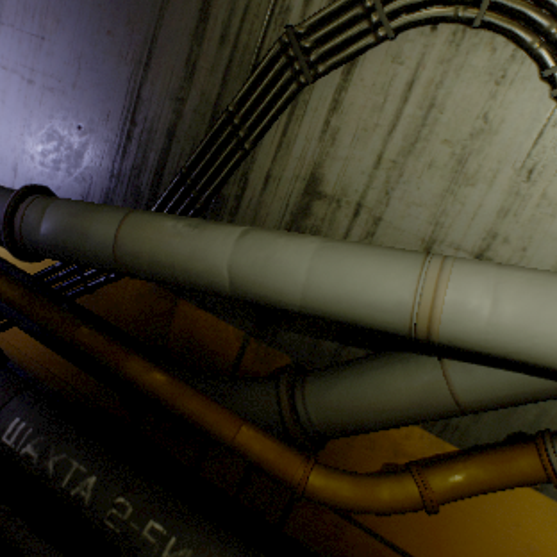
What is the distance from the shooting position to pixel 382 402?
3877 mm

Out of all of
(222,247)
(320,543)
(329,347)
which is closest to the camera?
(222,247)

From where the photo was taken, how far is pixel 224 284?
360 centimetres

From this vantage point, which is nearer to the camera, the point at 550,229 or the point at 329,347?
the point at 550,229

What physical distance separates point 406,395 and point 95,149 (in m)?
3.47

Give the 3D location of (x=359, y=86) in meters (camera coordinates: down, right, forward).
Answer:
(-1.38, 0.54, 4.28)

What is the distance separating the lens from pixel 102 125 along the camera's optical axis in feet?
16.8

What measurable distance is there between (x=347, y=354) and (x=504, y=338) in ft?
5.68

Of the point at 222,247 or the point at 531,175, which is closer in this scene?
the point at 222,247

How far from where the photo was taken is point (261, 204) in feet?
15.5

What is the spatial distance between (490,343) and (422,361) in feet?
2.36

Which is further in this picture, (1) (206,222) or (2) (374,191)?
(2) (374,191)

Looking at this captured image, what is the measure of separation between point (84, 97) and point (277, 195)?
6.99 ft

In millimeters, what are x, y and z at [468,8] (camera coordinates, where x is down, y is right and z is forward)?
(-1718, 1154, 3910)

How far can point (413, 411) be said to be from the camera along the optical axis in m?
3.84

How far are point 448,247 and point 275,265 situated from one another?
1451 millimetres

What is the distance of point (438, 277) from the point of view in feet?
10.5

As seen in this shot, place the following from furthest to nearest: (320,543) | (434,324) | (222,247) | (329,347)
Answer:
(320,543) > (329,347) > (222,247) > (434,324)

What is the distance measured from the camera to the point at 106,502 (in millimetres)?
4340

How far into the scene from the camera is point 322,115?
4.41 metres

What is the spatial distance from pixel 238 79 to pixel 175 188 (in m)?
1.03

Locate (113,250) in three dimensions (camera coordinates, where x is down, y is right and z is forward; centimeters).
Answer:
(-20, -116, 384)

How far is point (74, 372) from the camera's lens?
5.82m
